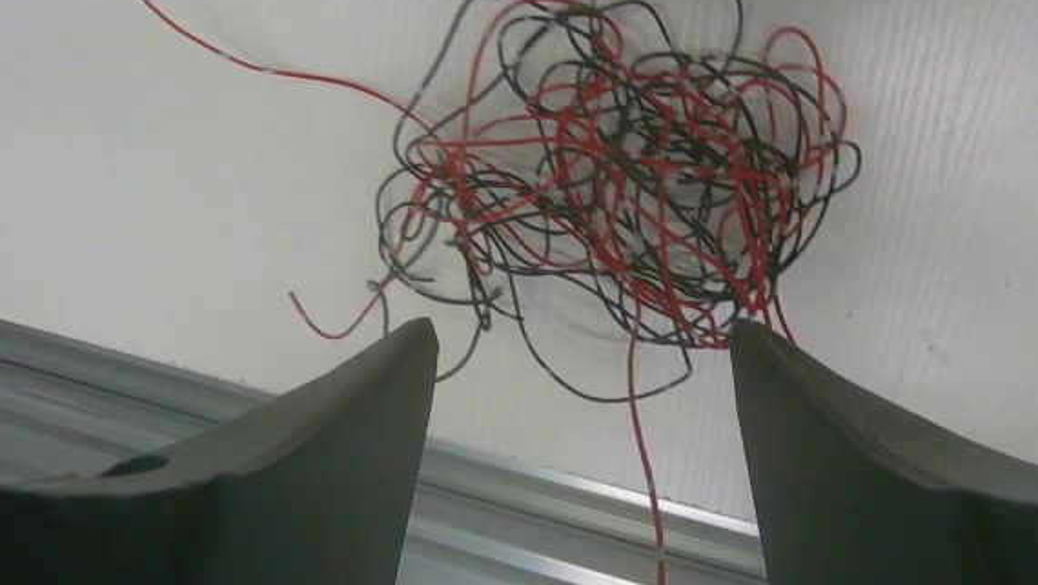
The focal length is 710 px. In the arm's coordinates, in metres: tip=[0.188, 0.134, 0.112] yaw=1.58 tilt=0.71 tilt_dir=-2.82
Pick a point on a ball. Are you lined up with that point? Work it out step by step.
Ball: pixel (621, 206)
Going straight down, the gripper lands at: (662, 243)
Gap right in the picture: about -0.015 m
Gap up in the picture: about 0.012 m
Picture right, in the arm's axes = (cos(yaw), sin(yaw)) = (cos(1.58), sin(1.58)) = (-0.009, 1.000)
Picture up, in the arm's axes = (-sin(yaw), cos(yaw)) = (-1.000, -0.009)
Move = gap right * picture right + gap up * picture up = -0.015 * (-0.009, 1.000) + 0.012 * (-1.000, -0.009) = (-0.012, -0.015) m
Goal = tip + move = (0.188, 0.134) + (-0.012, -0.015) = (0.176, 0.119) m
Length of the move = sqrt((-0.012)^2 + (-0.015)^2) = 0.019 m
Lined up (within 0.02 m)? 0.019 < 0.02, so yes
